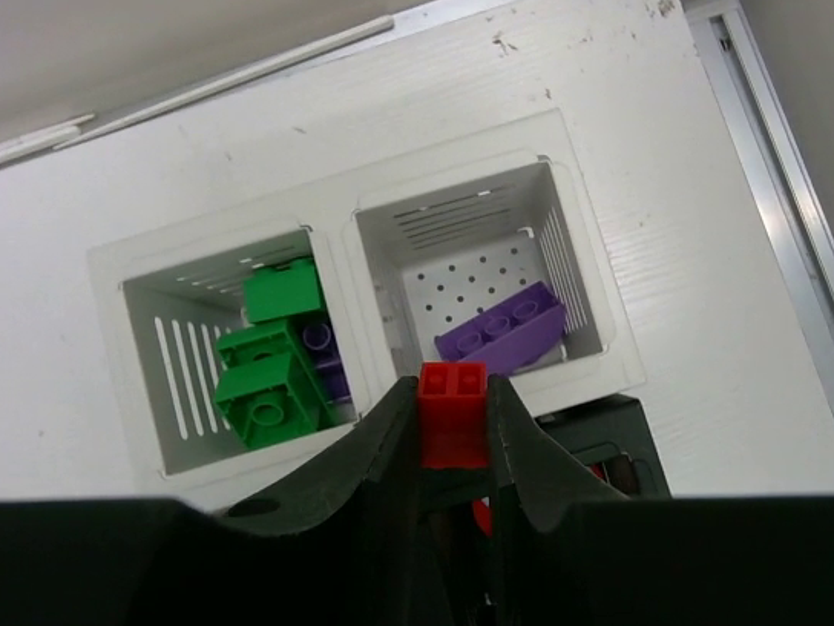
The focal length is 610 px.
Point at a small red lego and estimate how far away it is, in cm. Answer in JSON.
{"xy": [454, 399], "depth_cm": 13.8}
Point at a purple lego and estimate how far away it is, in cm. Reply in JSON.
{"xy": [505, 326], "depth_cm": 30.2}
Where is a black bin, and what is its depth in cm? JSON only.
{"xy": [604, 425], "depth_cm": 21.4}
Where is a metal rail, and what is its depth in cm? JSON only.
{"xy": [796, 230], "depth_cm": 37.0}
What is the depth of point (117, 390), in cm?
22.0
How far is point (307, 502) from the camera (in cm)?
7.5
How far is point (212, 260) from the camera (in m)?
0.230
